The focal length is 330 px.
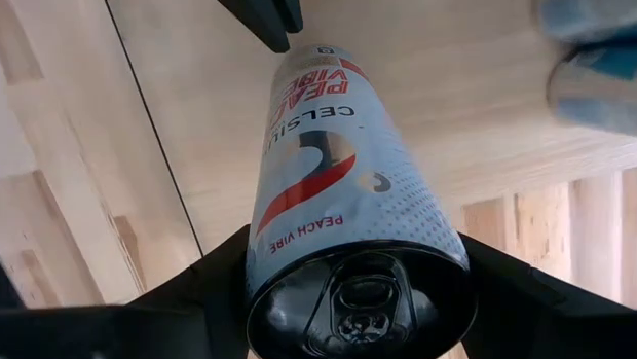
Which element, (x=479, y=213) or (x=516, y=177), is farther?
(x=479, y=213)

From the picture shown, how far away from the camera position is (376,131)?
0.099 metres

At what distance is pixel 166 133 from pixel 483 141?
221mm

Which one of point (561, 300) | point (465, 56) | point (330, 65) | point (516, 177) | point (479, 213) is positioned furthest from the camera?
point (479, 213)

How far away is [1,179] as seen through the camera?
0.296 metres

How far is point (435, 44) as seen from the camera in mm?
212

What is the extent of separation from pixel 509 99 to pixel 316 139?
0.605 feet

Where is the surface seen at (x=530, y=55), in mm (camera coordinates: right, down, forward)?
(138, -81, 211)

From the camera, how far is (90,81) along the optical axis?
271 mm

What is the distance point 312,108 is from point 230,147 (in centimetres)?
14.0

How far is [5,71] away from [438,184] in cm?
35.0

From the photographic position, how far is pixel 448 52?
0.700 ft

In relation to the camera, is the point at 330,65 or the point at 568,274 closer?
the point at 330,65

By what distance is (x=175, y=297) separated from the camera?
61mm

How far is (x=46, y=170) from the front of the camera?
0.292 m

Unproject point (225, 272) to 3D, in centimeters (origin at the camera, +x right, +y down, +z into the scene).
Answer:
(-2.0, 2.0, 7.2)

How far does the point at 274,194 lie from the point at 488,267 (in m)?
0.053

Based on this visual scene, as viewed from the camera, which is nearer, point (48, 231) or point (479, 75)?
point (479, 75)

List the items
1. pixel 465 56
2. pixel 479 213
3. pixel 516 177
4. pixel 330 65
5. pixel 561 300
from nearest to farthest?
pixel 561 300, pixel 330 65, pixel 465 56, pixel 516 177, pixel 479 213

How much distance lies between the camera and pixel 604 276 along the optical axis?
30.1 cm

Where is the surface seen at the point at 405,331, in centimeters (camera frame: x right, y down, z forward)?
(2.0, 3.5, 7.6)

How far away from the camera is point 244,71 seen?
222mm

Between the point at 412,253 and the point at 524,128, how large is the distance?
20.7 cm
